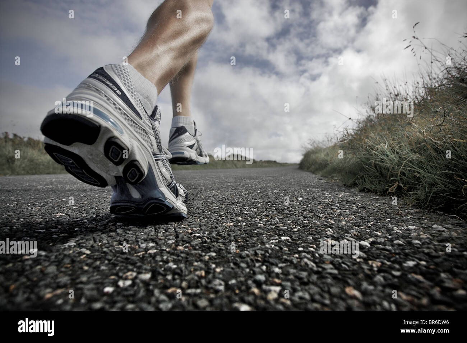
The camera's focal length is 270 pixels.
Question: What's the camera depth reading for the white ankle sock at 144,89? I need it in cm. Write numbers in words.
Answer: forty-two centimetres

Question: How far from the camera would you say the shoe outsole lug at 75,165 is? I need it in cm. Write numbers in words.
Answer: thirty-seven centimetres

Question: how big is the shoe outsole lug at 75,165 lengthwise
I need it in cm. Write numbers in words.
Answer: ten centimetres

Question: Estimate the camera's range to the blue accent on shoe at 107,120. I need it in cm. Write numbers in words.
Answer: thirty-five centimetres

